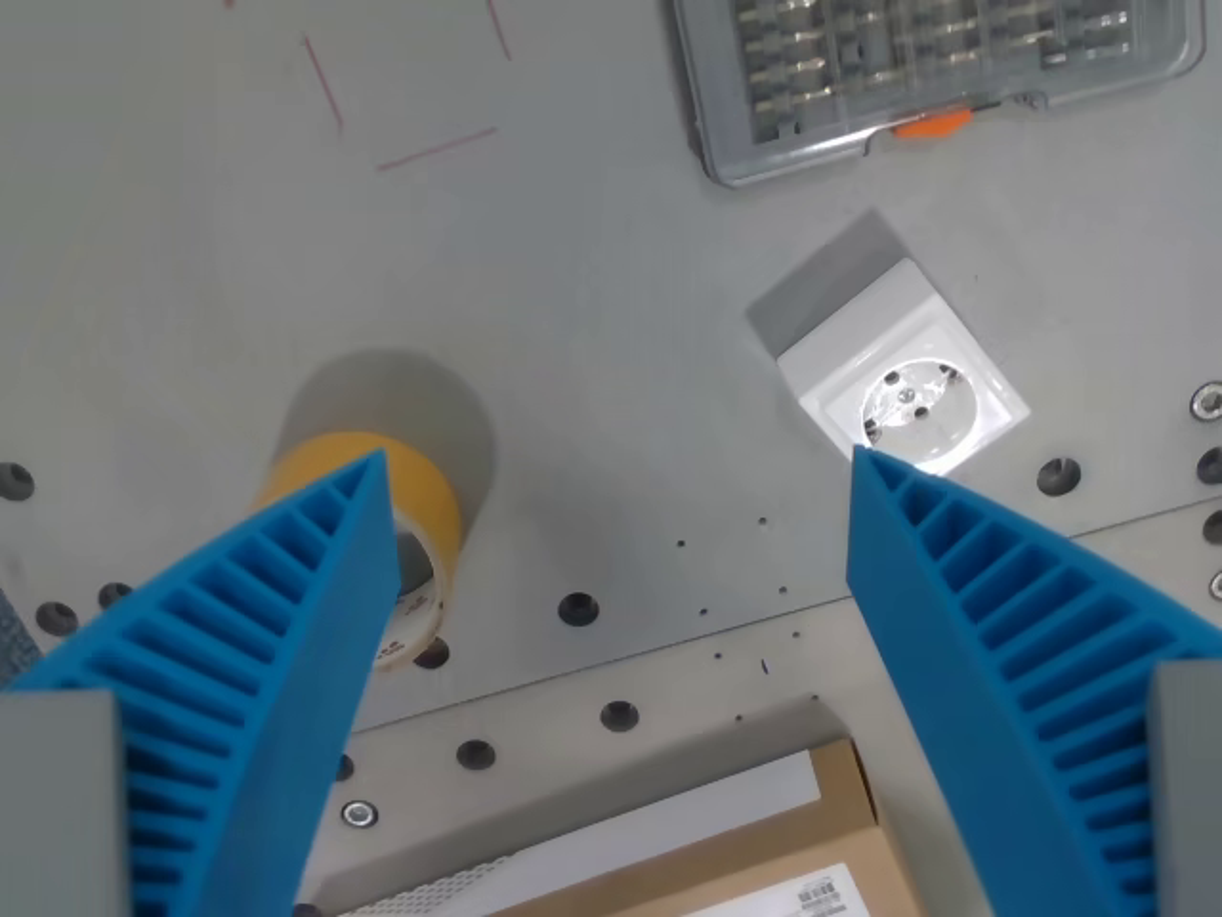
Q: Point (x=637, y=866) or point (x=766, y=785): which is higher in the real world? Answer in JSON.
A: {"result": "point (x=637, y=866)"}
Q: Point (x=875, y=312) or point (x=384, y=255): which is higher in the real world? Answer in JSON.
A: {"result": "point (x=875, y=312)"}
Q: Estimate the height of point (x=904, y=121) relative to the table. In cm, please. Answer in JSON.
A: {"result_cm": 1.8}
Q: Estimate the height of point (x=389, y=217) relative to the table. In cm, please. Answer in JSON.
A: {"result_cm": 0.0}
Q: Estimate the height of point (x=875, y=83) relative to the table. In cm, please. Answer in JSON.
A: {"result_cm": 1.6}
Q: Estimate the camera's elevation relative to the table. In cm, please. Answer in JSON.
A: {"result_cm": 43.1}
